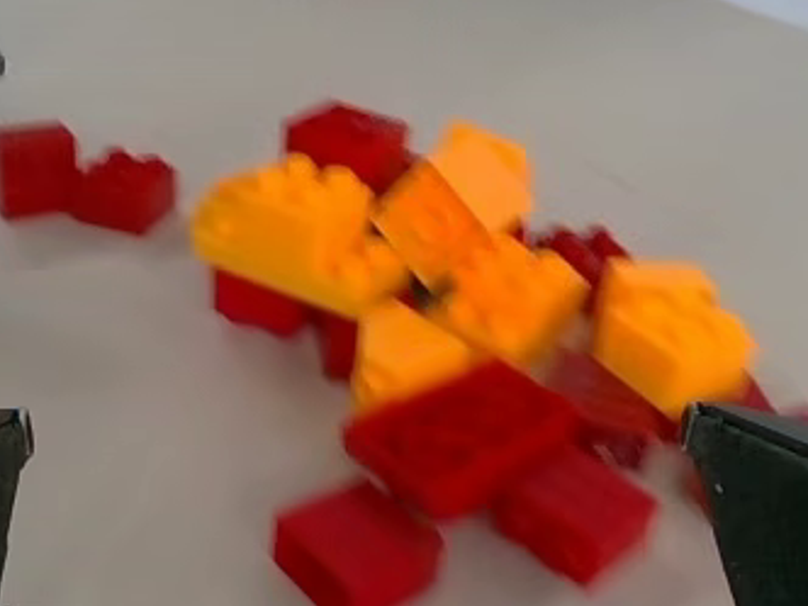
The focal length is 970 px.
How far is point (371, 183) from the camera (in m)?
0.311
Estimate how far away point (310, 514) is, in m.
0.228
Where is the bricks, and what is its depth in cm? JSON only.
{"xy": [478, 324], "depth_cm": 29.5}
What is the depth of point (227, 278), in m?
0.309
